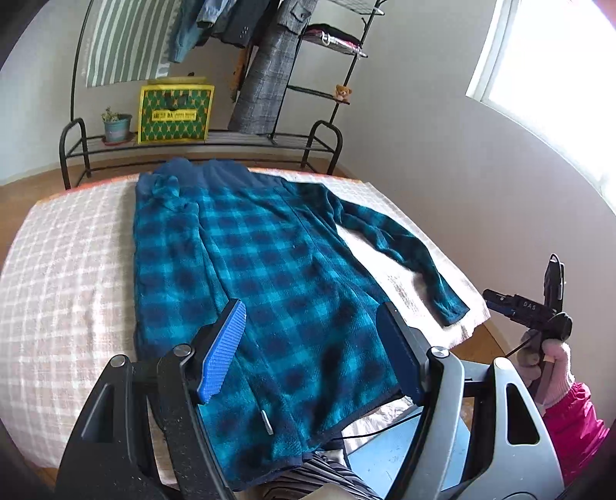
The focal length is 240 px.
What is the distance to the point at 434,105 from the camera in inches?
41.07

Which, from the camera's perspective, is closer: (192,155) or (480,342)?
(480,342)

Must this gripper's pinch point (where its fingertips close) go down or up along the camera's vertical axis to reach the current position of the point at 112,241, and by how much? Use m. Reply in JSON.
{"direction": "up", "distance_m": 0.039}

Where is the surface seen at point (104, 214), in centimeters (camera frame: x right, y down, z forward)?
(-43.6, -6.3, 36.6)

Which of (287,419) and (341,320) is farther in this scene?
(341,320)

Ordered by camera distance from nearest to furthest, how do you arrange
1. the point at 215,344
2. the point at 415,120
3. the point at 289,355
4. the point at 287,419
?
the point at 215,344, the point at 287,419, the point at 289,355, the point at 415,120

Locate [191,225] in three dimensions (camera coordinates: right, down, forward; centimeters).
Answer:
(-19.3, -3.0, 35.9)

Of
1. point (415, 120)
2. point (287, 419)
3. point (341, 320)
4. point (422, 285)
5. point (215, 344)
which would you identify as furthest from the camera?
point (415, 120)

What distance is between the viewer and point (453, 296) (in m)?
0.49

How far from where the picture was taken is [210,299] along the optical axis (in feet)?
0.97

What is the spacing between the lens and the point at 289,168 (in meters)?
1.47

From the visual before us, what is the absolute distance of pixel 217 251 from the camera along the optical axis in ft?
1.21

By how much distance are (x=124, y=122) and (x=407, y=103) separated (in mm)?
1539

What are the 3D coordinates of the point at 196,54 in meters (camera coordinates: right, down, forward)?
(-0.551, -0.938, 0.787)

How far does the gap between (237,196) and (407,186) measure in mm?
1124

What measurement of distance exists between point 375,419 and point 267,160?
4.726 feet

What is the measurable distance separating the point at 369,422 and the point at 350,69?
157.3 cm

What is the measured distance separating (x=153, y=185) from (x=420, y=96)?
1421mm

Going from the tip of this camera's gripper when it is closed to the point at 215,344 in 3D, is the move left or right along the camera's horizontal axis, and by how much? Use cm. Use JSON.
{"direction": "left", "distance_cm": 3.6}

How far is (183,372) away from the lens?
0.07 metres

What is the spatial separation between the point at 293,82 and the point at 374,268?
1.39 m

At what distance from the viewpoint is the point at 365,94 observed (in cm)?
144.5

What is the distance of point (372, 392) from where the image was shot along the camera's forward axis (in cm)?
24.6

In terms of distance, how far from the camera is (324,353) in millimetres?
289

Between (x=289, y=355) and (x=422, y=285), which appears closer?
(x=289, y=355)

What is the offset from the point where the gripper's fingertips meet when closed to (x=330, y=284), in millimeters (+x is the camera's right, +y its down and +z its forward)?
(36, 29, 246)

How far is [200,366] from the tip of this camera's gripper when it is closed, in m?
0.07
